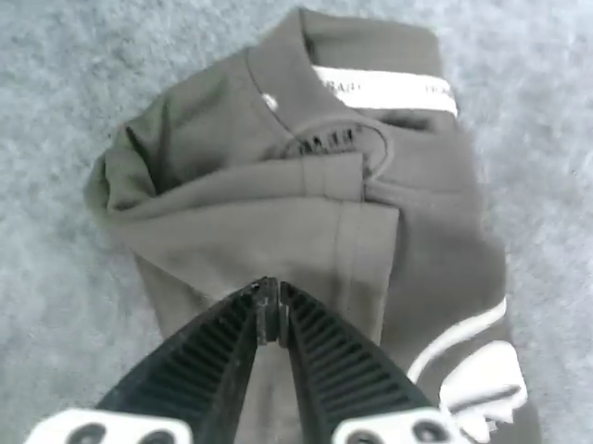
- Can you measure the spot at (349,166) to the dark olive printed shirt at (306,231)? (Unit: cm)
- about 2.6 centimetres
- Guess how far the spot at (196,159) is from the lens. (Unit: cm)
- about 13.4 centimetres
- Straight-line distance, the spot at (417,202) to the spot at (340,298)? (Unit: cm)
- about 4.3 centimetres
